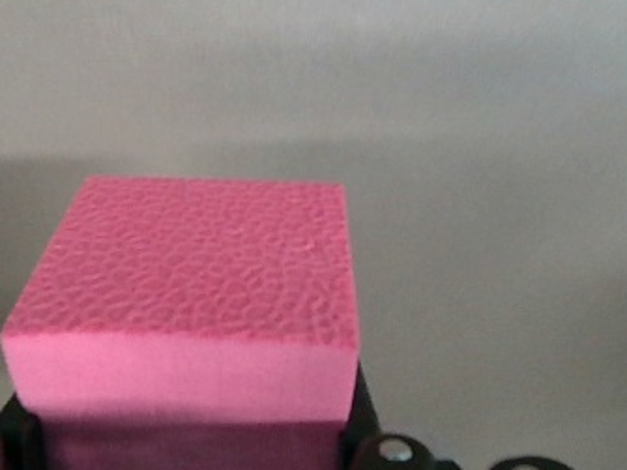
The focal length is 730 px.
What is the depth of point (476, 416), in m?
0.337
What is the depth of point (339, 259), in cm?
14.0
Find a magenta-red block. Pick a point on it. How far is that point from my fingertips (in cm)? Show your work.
Where the fingertips would meet: pixel (199, 405), depth ≈ 16.4 cm
Magenta-red block: pixel (184, 334), depth ≈ 11.8 cm
Ahead = object depth - fingertip depth = 11.8 - 16.4 = -4.6 cm
Right of the fingertips ≈ 0.0 cm
Down from the fingertips ≈ -2.9 cm
Straight-line distance = √(ahead² + right² + down²) = √((-4.6)² + 0.0² + (-2.9)²) = 5.4 cm
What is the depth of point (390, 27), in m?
0.294
